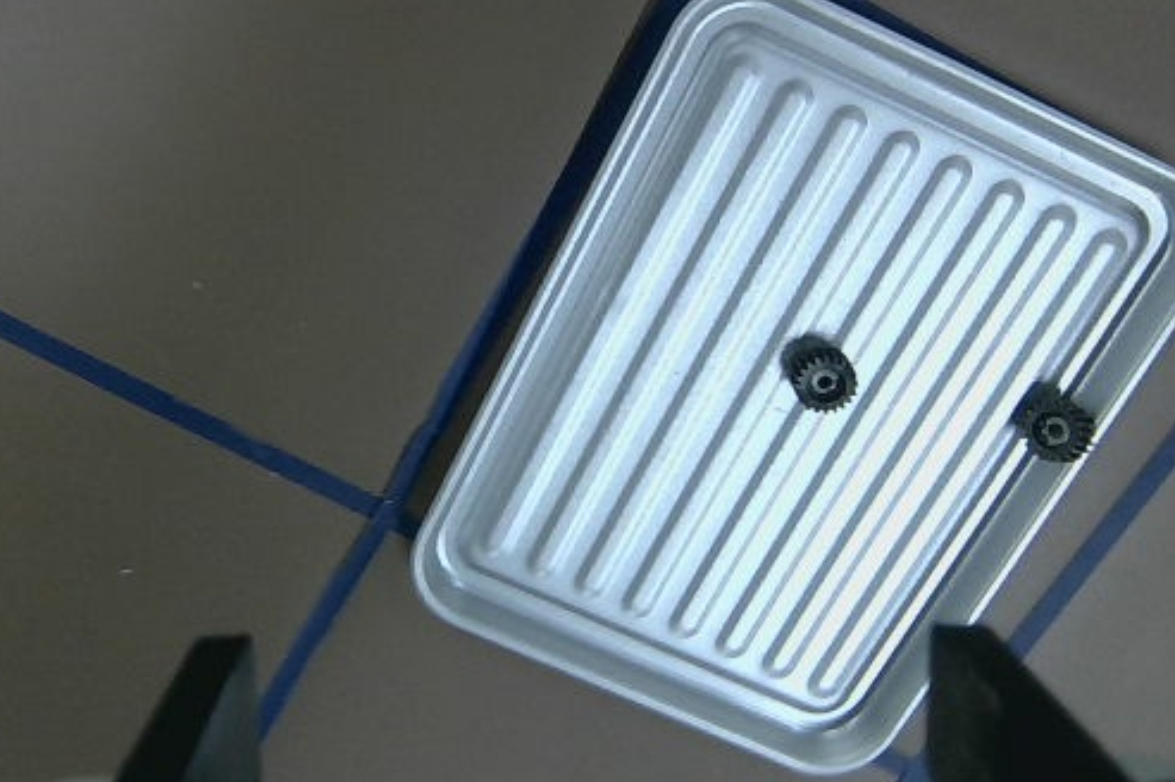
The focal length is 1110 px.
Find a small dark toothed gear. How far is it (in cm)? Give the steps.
Location: (1057, 425)
Edge pixels: (1035, 449), (1074, 401)
Span in pixels = √((1074 − 1035)² + (449 − 401)²) = 62 px
Physical span ≈ 2.1 cm
Distance = focal length × physical span / span in pixels = 1110 × 2.1 / 62 = 37.6 cm
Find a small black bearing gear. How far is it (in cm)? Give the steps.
Location: (823, 377)
Edge pixels: (803, 339), (838, 409)
Span in pixels = √((838 − 803)² + (409 − 339)²) = 78 px
Physical span ≈ 2.7 cm
Distance = focal length × physical span / span in pixels = 1110 × 2.7 / 78 = 38.4 cm
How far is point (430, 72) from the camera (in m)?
0.376
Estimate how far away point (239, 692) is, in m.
0.137
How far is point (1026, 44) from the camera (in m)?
0.365
